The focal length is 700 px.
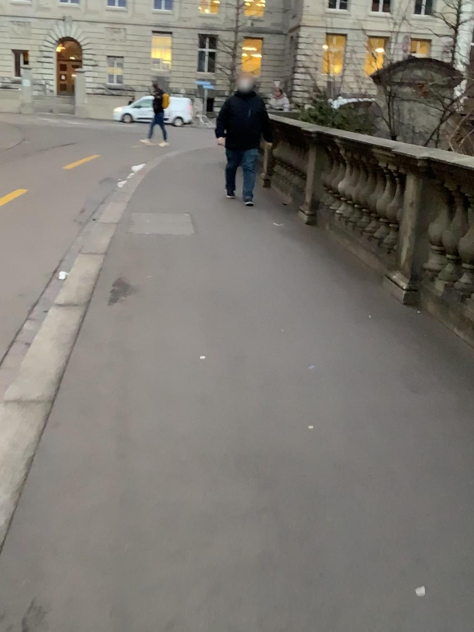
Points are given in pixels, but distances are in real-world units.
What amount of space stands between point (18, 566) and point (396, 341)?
8.87ft

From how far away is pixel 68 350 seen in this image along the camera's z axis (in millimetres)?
3936

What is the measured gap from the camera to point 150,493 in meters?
2.60

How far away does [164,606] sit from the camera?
2043 mm

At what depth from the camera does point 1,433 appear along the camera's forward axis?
2963mm

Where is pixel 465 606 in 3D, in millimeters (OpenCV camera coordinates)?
(669, 850, 2115)

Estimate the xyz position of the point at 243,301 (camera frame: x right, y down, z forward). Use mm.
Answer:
(47, -102, 4897)

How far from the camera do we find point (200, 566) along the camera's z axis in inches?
87.5

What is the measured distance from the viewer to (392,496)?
8.66ft

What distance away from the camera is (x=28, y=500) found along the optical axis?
251 cm

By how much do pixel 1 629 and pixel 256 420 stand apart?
1494mm

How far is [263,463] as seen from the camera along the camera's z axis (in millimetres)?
2830

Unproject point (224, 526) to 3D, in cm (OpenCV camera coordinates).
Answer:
(-5, 72, 242)

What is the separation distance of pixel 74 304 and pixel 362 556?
3.00 meters

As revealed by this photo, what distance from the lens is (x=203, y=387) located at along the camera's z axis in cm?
350
